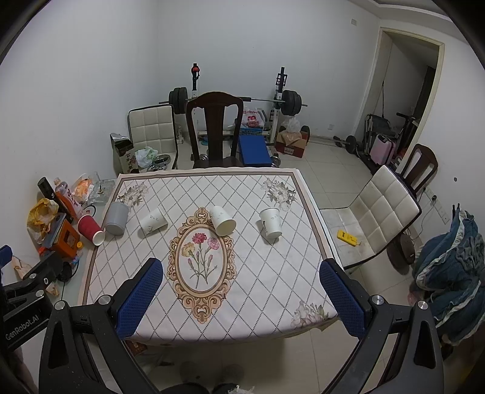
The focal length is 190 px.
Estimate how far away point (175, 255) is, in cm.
56.8
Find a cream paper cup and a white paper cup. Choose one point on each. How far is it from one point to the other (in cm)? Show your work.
Cream paper cup: pixel (154, 220), depth ≈ 58.6 cm
White paper cup: pixel (224, 225), depth ≈ 60.1 cm
Difference across the image ≈ 24.3 cm
Depth difference = 60.1 − 58.6 = 1.5 cm
Straight-line distance = √(difference across the image² + depth difference²) = √(24.3² + 1.5²) = 24.3 cm
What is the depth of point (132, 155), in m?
1.15
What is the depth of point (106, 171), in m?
1.02
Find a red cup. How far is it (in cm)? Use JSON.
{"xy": [88, 227], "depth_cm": 51.5}
